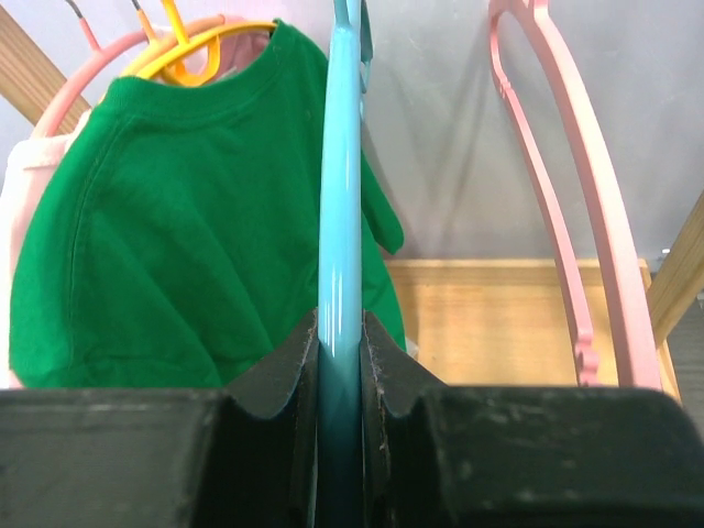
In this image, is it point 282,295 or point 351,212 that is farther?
point 282,295

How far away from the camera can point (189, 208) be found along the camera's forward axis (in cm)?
25.3

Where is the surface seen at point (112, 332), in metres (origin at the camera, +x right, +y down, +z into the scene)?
(-0.114, 0.031, 0.209)

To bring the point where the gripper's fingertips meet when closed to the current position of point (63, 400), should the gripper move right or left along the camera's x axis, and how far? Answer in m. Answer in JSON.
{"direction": "left", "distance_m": 0.020}

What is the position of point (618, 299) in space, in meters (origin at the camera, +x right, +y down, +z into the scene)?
(0.086, 0.010, 0.136)

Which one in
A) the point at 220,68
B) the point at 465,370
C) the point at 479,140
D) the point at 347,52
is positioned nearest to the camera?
the point at 347,52

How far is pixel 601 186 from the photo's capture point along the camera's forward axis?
0.495 ft

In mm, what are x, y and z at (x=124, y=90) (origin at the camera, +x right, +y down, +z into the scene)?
(-115, -92, 222)

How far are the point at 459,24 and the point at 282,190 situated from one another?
0.811ft

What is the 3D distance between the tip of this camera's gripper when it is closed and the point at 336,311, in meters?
0.037

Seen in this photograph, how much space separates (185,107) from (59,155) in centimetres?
7.3

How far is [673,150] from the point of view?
1.617 feet

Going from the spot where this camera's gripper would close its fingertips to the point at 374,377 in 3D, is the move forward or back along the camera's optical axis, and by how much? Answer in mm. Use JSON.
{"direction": "back", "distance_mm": 63}

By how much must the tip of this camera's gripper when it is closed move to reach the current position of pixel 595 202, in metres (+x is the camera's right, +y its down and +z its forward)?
(0.091, -0.041, 0.003)

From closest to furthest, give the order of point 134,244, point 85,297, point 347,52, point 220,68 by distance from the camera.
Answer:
1. point 347,52
2. point 85,297
3. point 134,244
4. point 220,68

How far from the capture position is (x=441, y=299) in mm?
675

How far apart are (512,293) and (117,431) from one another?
2.212 feet

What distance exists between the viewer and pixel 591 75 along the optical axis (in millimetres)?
440

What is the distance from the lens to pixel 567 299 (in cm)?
22.1

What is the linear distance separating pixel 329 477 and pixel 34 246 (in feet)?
0.559

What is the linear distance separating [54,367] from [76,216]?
68 millimetres

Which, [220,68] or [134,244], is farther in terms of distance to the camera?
[220,68]

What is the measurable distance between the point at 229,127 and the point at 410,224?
406 mm

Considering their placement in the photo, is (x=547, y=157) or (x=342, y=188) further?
(x=547, y=157)

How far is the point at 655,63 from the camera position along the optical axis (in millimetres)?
421

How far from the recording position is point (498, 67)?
0.411 meters

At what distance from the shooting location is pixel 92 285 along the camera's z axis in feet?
0.663
